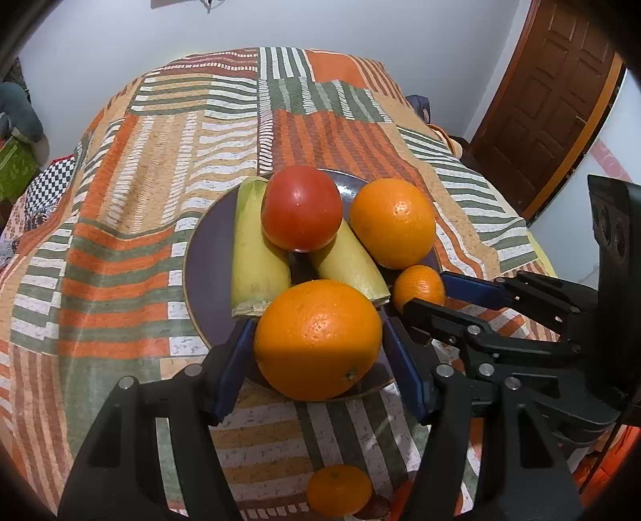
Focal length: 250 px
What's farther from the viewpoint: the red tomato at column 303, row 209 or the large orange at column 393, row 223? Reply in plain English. Of the red tomato at column 303, row 209 and the large orange at column 393, row 223, the one farther from the camera is the large orange.
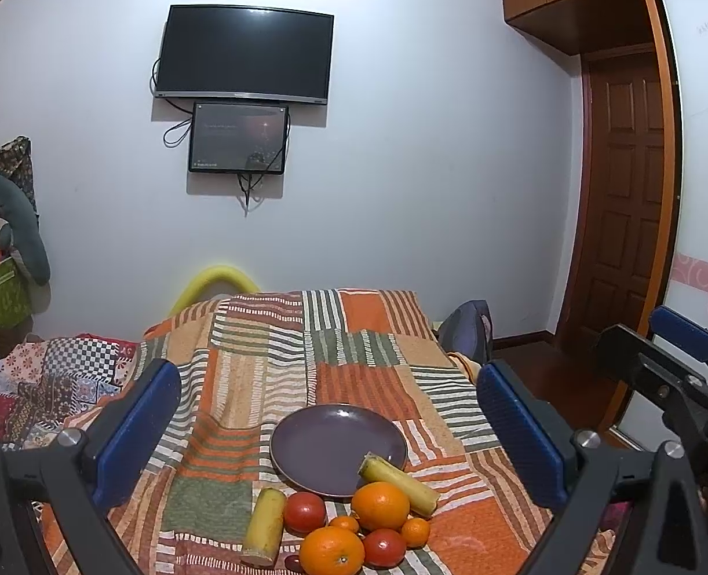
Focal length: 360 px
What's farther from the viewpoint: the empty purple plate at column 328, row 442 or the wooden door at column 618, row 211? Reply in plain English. Of the empty purple plate at column 328, row 442 and the wooden door at column 618, row 211, the one farther from the camera is the wooden door.
